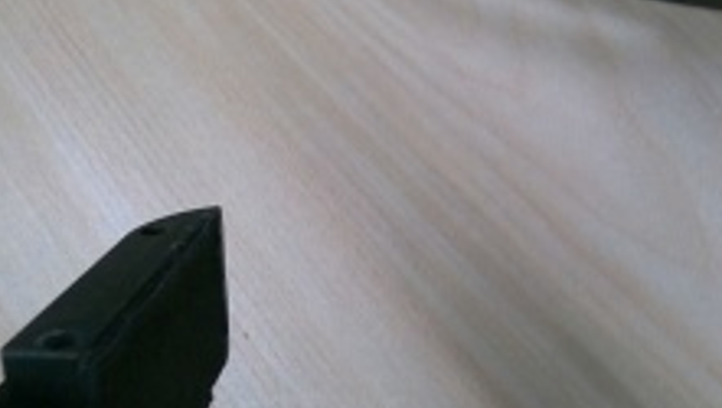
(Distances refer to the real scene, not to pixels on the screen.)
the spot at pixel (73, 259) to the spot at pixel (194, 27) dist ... 0.064 m
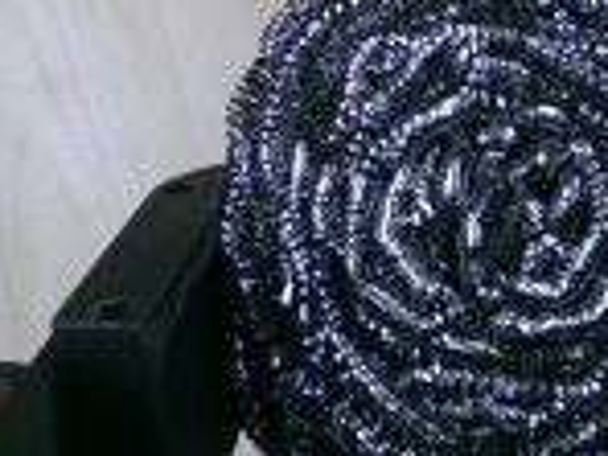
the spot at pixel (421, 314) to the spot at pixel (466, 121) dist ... 0.016 m
